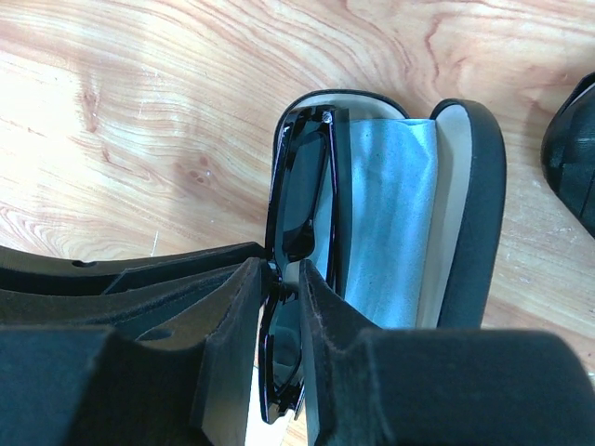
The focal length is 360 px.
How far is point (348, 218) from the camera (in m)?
0.151
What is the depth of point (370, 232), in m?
0.153
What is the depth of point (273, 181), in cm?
15.5
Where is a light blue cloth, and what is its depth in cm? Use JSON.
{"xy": [393, 150], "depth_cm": 14.0}
